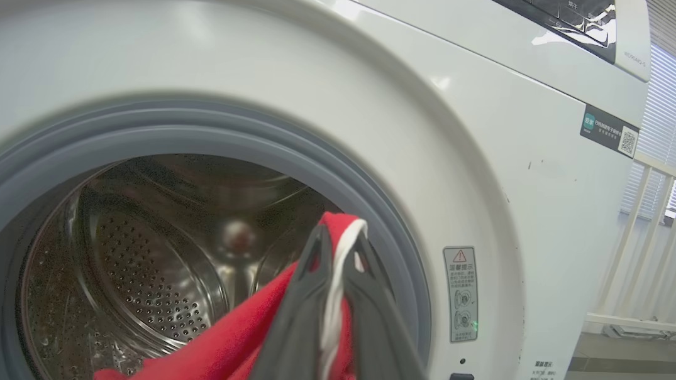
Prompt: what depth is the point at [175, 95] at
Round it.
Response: Looks like 17 centimetres.

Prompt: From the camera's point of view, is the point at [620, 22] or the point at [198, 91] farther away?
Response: I'd go with the point at [620, 22].

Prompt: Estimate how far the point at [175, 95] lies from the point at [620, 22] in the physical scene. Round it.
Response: Estimated: 32 centimetres.

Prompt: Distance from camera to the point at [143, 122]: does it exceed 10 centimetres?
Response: yep

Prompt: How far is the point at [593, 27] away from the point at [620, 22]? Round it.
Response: 3 centimetres or so.

